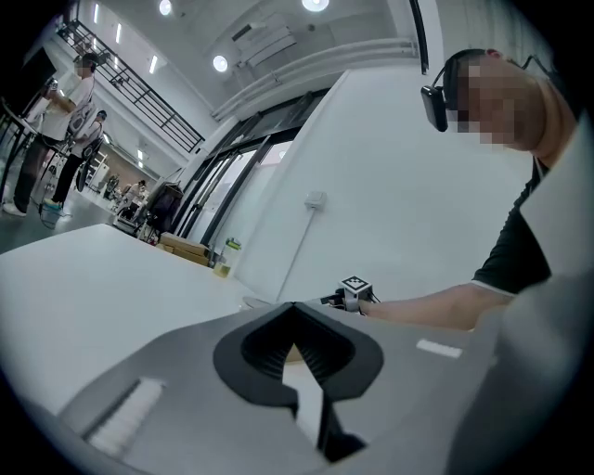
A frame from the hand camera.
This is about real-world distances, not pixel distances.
measured distance the spot at pixel (203, 188) to the spot at pixel (397, 279): 291 cm
the spot at pixel (212, 284) distance from viewpoint: 41 cm
depth at the spot at pixel (397, 279): 41 cm
